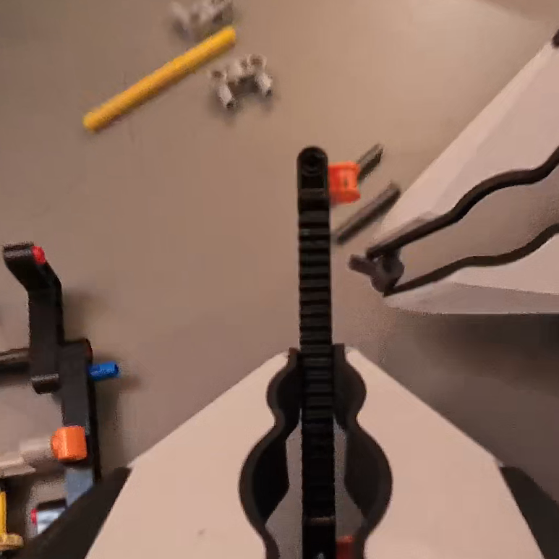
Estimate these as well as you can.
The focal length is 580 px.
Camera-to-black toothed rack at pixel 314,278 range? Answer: 14.5 cm from the camera.
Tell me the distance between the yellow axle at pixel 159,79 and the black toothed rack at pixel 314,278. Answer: Best guess: 13.4 cm.
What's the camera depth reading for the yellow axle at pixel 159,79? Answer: Around 24.5 cm.
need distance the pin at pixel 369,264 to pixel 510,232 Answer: The distance is about 7.6 cm.
